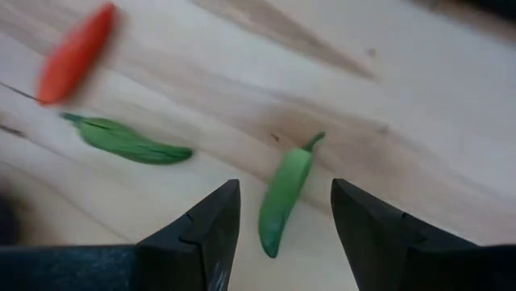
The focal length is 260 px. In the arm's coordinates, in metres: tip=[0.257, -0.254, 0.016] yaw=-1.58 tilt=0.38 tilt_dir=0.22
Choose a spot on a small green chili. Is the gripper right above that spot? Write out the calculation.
Small green chili: at (284, 198)
Going straight down, the gripper lands at: (286, 185)
Offset right in the picture ≈ -0.001 m
Offset up in the picture ≈ -0.006 m
Picture right, in the arm's axes = (cos(yaw), sin(yaw)) = (cos(-1.58), sin(-1.58)) = (-0.009, -1.000)
Picture up, in the arm's axes = (-sin(yaw), cos(yaw)) = (1.000, -0.009)
Move = offset right × picture right + offset up × picture up = -0.001 × (-0.009, -1.000) + (-0.006) × (1.000, -0.009) = (-0.006, 0.001) m
New position = tip + move = (0.257, -0.254) + (-0.006, 0.001) = (0.251, -0.253) m
Distance to move = √((-0.006)² + 0.001²) = 0.006 m
Lined up (within 0.02 m)? 0.006 < 0.02, so yes
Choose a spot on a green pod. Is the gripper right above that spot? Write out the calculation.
Green pod: at (129, 141)
Going straight down, the gripper lands at: (286, 185)
Offset right in the picture ≈ -0.077 m
Offset up in the picture ≈ 0.021 m
Picture right, in the arm's axes = (cos(yaw), sin(yaw)) = (cos(-1.58), sin(-1.58)) = (-0.009, -1.000)
Picture up, in the arm's axes = (-sin(yaw), cos(yaw)) = (1.000, -0.009)
Move = offset right × picture right + offset up × picture up = -0.077 × (-0.009, -1.000) + 0.021 × (1.000, -0.009) = (0.022, 0.077) m
New position = tip + move = (0.257, -0.254) + (0.022, 0.077) = (0.279, -0.177) m
Distance to move = √(0.022² + 0.077²) = 0.080 m
Lined up (within 0.02 m)? 0.080 ≥ 0.02, so no
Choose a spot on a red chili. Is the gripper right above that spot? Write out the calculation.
Red chili: at (76, 52)
Going straight down, the gripper lands at: (286, 185)
Offset right in the picture ≈ -0.100 m
Offset up in the picture ≈ 0.064 m
Picture right, in the arm's axes = (cos(yaw), sin(yaw)) = (cos(-1.58), sin(-1.58)) = (-0.009, -1.000)
Picture up, in the arm's axes = (-sin(yaw), cos(yaw)) = (1.000, -0.009)
Move = offset right × picture right + offset up × picture up = -0.100 × (-0.009, -1.000) + 0.064 × (1.000, -0.009) = (0.065, 0.099) m
New position = tip + move = (0.257, -0.254) + (0.065, 0.099) = (0.322, -0.155) m
Distance to move = √(0.065² + 0.099²) = 0.118 m
Lined up (within 0.02 m)? 0.118 ≥ 0.02, so no
